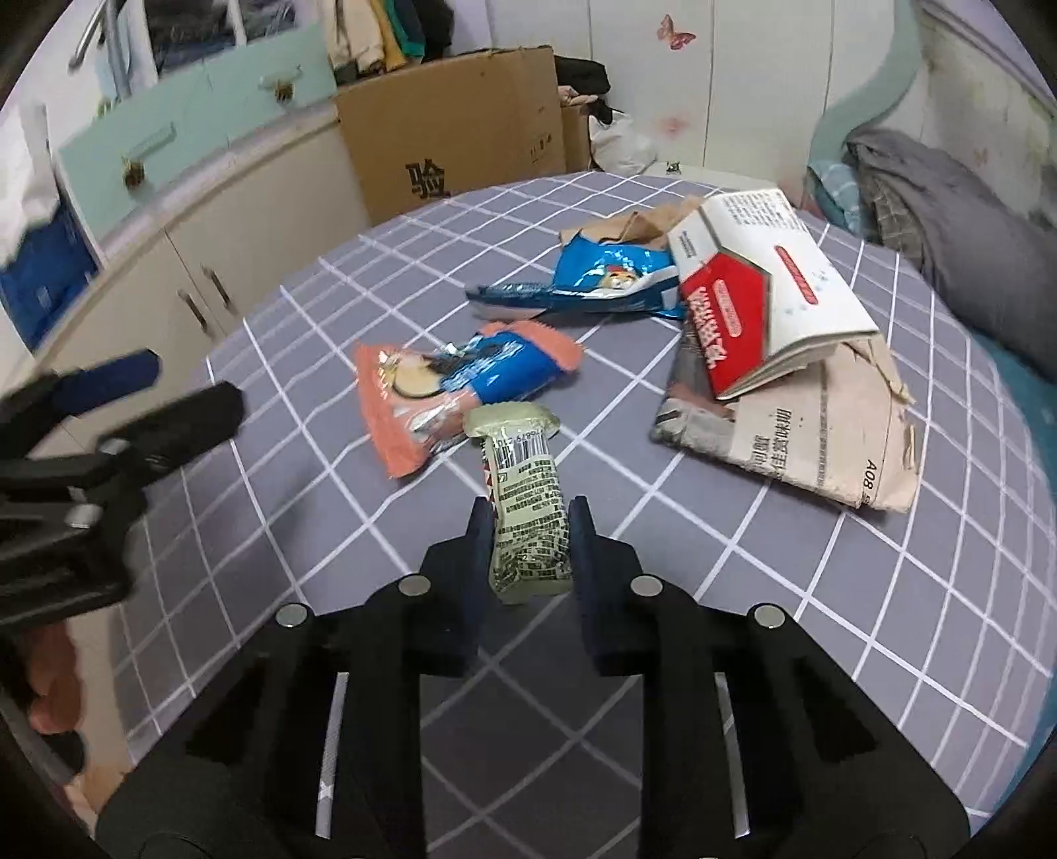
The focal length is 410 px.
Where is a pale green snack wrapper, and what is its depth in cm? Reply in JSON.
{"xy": [530, 556], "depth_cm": 11.4}
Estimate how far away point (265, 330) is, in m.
0.23
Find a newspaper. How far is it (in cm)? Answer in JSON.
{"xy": [831, 431], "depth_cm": 11.7}
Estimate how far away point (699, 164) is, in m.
1.14
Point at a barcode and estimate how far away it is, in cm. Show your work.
Pixel: (512, 451)
Opposite edges: (494, 454), (546, 445)
Apparent size = sqrt((546 - 494)**2 + (454 - 445)**2) = 53 px
True size ~ 1.7 cm
Distance = focal length * true size / apparent size = 410 * 1.7 / 53 = 13.2 cm
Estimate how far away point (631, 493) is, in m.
0.13
